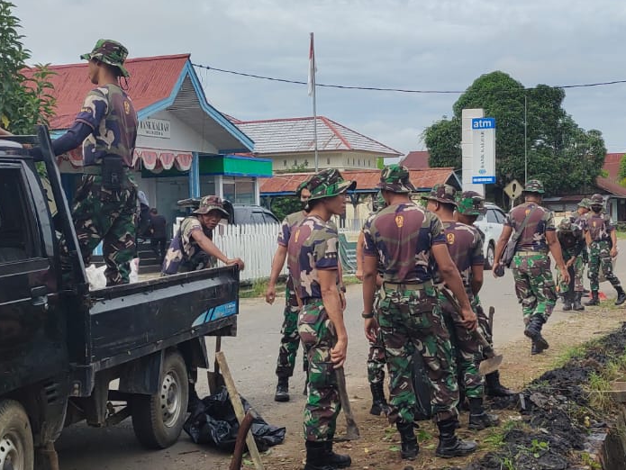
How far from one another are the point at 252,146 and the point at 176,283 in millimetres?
17928

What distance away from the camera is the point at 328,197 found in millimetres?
6471

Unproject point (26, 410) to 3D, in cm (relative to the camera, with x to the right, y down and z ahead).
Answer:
(-152, 94, 511)

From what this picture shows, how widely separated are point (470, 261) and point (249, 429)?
4.13 m

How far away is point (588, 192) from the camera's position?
2140 inches

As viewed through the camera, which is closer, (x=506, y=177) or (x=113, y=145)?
(x=113, y=145)

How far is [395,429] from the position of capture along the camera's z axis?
7.53m

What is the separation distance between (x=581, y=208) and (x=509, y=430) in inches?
351

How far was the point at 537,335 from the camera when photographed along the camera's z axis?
11.1m

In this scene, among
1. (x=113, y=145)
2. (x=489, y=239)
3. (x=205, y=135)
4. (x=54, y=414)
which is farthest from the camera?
(x=489, y=239)

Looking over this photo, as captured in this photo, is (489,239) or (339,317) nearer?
(339,317)

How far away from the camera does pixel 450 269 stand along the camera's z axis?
6453mm

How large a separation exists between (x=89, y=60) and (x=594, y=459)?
15.9 ft

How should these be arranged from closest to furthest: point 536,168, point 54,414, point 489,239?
point 54,414
point 489,239
point 536,168

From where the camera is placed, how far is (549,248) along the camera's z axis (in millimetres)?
11027

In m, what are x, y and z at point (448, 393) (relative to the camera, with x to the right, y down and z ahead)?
(0.96, 1.12, 6.66)

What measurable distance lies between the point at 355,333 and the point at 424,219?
6.19 m

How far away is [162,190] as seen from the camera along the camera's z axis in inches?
966

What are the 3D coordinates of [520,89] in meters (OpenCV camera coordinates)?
(11.70, -8.19, 53.02)

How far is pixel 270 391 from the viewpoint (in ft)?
30.1

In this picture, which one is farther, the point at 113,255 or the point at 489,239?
the point at 489,239

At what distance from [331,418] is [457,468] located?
967 millimetres

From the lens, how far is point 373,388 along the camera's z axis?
829cm
